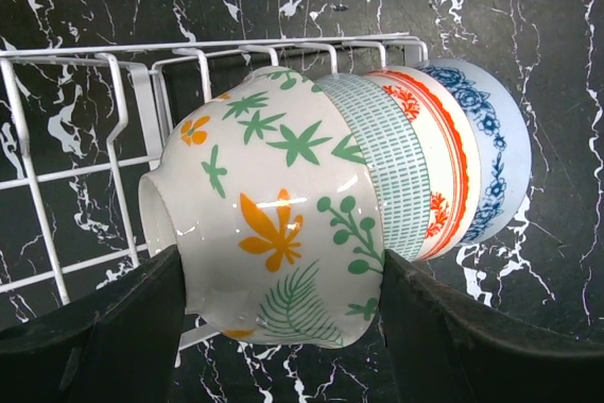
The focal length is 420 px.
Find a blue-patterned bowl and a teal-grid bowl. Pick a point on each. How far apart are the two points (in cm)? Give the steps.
Blue-patterned bowl: pixel (503, 147), depth ≈ 20.8 cm
Teal-grid bowl: pixel (392, 172), depth ≈ 17.4 cm
Gap across the image ≈ 6.6 cm
Depth gap = 20.8 − 17.4 = 3.4 cm
Straight-line distance = √(gap across the image² + depth gap²) = √(6.6² + 3.4²) = 7.4 cm
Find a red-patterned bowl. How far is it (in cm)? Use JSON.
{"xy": [447, 178], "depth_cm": 19.2}
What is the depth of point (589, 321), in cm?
34.4
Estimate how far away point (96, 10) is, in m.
0.311
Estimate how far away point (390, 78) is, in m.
0.211
